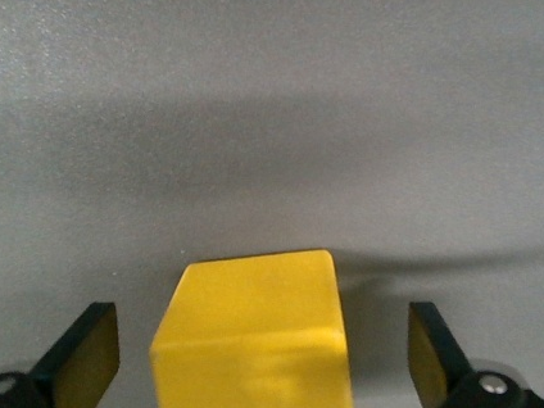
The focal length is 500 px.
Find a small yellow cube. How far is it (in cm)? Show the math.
Pixel: (254, 354)
Edges: (152, 368), (346, 348)
Size in the image = sqrt((346 - 152)^2 + (368 - 348)^2) = 195 px
Physical size ≈ 4.5 cm
Depth = focal length * physical size / size in the image = 500 * 4.5 / 195 = 11.5 cm
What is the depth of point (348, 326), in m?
0.167
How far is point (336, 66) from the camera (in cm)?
15.1
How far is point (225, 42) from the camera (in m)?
0.150
